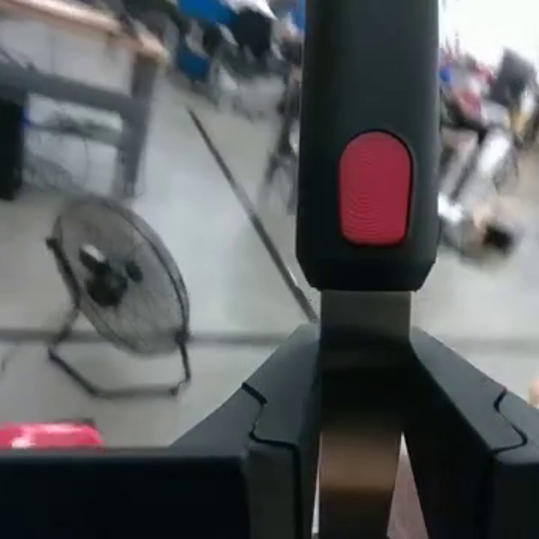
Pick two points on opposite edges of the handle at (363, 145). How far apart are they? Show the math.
Actual span ≈ 2.6 cm
Edge pixels: (301, 145), (437, 145)
Apparent span = 437 - 301 = 136 px
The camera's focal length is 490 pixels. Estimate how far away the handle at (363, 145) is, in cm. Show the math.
Depth = focal length × actual span / apparent span = 490 × 2.6 / 136 = 9.4 cm
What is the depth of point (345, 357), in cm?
9.6
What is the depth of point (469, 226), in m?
4.14
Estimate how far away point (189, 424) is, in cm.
159.2
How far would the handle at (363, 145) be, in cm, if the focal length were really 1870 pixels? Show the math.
Depth = focal length × actual span / apparent span = 1870 × 2.6 / 136 = 35.8 cm
